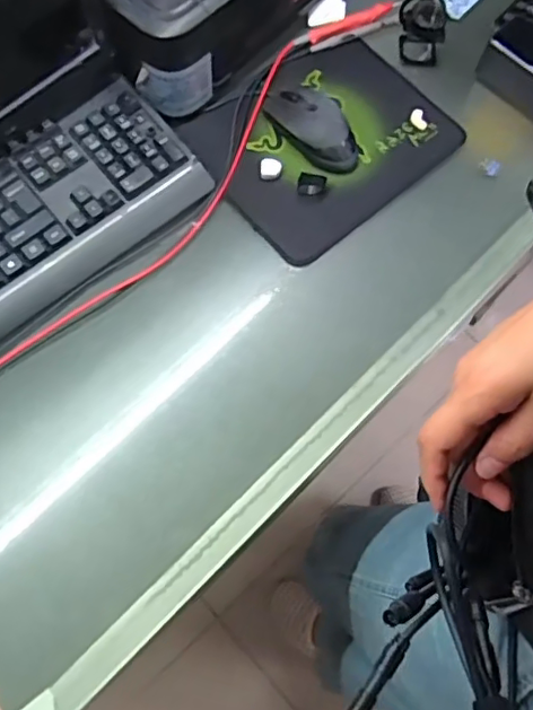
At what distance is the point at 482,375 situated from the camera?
33.7cm

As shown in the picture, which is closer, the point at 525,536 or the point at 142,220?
the point at 525,536

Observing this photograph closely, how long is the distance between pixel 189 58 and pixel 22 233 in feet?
0.75

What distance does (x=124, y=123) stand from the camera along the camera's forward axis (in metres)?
0.62

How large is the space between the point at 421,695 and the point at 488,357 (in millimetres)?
355

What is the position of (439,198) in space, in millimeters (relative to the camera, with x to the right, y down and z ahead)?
(179, -163, 659)

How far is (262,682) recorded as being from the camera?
3.822 feet

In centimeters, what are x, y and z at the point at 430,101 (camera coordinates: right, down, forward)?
(18.0, -27.9, 69.7)

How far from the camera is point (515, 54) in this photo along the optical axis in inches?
25.99

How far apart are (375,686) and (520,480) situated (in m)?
0.14

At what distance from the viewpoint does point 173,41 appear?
0.57 m

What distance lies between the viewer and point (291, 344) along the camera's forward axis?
60.4 centimetres

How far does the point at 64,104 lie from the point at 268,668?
1.01 m

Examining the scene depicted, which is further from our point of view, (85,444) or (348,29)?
(348,29)

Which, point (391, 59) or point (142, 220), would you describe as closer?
point (142, 220)

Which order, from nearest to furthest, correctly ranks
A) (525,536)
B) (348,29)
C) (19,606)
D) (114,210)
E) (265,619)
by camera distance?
(525,536) < (19,606) < (114,210) < (348,29) < (265,619)

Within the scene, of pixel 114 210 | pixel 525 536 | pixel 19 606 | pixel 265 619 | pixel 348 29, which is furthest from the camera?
pixel 265 619

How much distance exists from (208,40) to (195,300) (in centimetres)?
25.0

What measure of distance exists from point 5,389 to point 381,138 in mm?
461

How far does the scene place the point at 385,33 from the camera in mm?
718

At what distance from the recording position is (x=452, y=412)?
0.34 metres

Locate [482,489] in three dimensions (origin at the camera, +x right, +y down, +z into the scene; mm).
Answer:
(126, 78, 370)

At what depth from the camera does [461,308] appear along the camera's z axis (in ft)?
2.01
